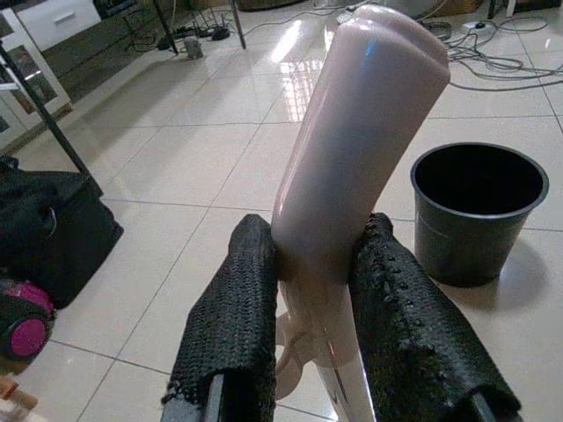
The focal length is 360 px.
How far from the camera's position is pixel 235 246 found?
0.256 ft

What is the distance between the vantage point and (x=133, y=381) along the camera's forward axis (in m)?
0.80

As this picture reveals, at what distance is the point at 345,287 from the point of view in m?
0.10

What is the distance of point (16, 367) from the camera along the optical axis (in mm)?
887

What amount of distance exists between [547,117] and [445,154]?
646 mm

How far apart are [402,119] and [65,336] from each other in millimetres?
1073

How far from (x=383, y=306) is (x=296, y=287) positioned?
0.109 feet

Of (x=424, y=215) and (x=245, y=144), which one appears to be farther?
(x=245, y=144)

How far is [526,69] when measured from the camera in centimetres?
138.0

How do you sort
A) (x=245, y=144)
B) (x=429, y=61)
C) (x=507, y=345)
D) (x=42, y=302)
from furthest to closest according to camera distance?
(x=245, y=144) > (x=42, y=302) > (x=507, y=345) > (x=429, y=61)

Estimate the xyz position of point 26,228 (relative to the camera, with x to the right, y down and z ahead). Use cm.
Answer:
(-61.1, 4.4, 86.3)

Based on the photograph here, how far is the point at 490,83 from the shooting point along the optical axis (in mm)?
1363

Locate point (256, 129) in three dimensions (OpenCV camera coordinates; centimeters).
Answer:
(-9.8, -32.9, 147.6)

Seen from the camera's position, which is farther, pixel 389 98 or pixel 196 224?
pixel 196 224

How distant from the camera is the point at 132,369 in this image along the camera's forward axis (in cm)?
81.5

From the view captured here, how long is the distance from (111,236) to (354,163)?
3.926 feet

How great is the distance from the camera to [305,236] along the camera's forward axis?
8.5 cm

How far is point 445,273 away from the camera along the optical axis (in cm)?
77.4

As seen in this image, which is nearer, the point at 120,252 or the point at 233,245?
the point at 233,245

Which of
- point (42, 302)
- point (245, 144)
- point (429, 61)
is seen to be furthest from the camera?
point (245, 144)

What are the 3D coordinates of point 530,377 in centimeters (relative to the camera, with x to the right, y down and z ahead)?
(44.8, 30.1, 64.3)

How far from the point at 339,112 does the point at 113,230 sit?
47.32 inches

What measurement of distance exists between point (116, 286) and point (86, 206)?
0.828ft
